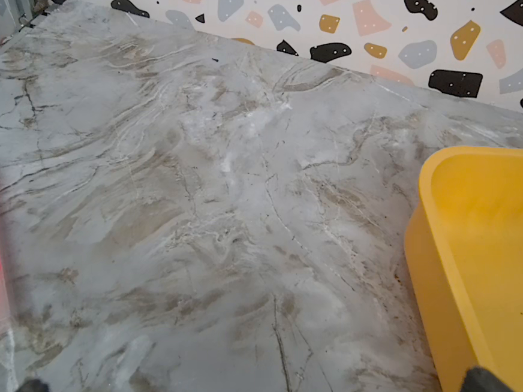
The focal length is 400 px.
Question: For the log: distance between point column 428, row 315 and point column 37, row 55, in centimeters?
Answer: 41.0 cm.

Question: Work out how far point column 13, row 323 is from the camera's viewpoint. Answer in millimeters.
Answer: 241 mm.

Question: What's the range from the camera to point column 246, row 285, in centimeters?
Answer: 27.6 cm.

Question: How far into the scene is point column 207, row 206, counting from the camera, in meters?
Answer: 0.310 m.

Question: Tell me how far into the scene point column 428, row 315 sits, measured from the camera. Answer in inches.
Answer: 9.7 in.

